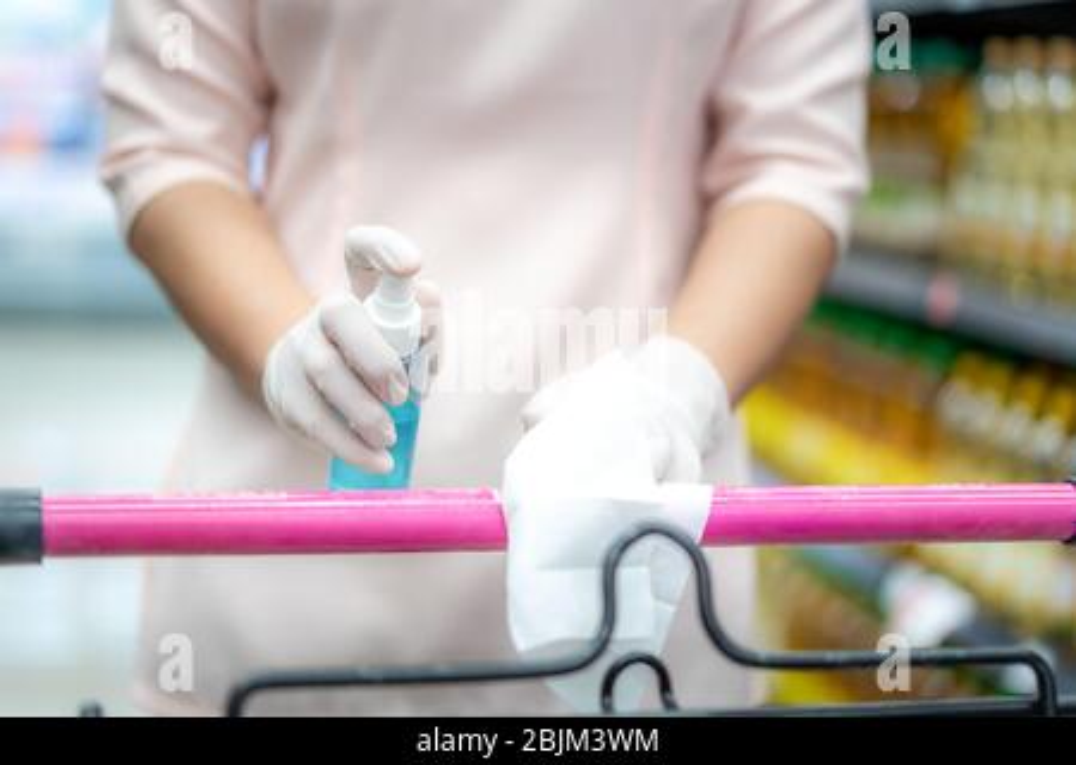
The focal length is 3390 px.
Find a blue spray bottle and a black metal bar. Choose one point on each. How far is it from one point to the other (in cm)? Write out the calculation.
Blue spray bottle: pixel (400, 338), depth: about 187.4 cm
Black metal bar: pixel (716, 639), depth: about 184.6 cm
Difference in the image plane: about 23.9 cm
Depth difference = 187.4 - 184.6 = 2.8 cm
Distance = sqrt(difference in the image plane^2 + depth difference^2) = sqrt(23.9^2 + 2.8^2) = 24.1 cm
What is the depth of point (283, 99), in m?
2.330
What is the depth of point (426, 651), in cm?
227.3
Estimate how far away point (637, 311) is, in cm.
229.9
